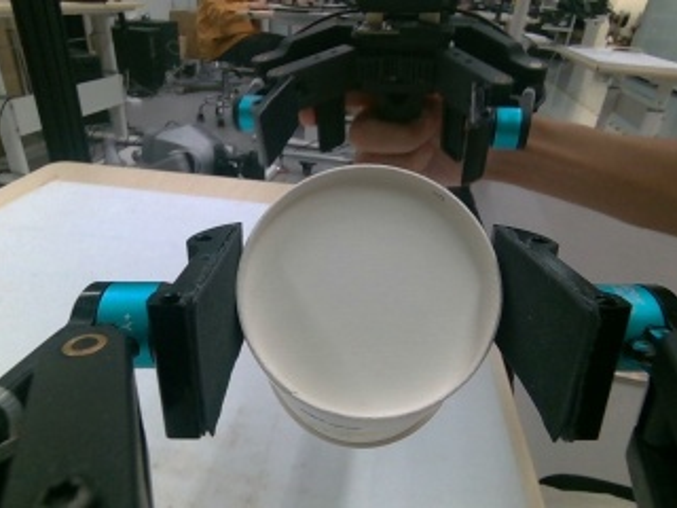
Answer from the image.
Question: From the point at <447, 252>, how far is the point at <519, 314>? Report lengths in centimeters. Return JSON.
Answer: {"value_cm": 1.8}

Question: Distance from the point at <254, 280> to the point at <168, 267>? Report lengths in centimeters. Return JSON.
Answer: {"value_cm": 35.8}

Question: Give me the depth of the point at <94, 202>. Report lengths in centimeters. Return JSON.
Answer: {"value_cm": 52.0}

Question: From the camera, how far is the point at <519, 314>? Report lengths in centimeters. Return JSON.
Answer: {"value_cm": 8.9}

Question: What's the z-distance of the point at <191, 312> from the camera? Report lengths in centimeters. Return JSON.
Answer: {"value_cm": 6.9}

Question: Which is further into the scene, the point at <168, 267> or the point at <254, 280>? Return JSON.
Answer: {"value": "point at <168, 267>"}

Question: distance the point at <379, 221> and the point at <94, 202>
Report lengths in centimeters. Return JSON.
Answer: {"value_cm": 52.2}

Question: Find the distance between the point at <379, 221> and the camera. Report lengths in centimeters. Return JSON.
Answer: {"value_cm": 9.0}

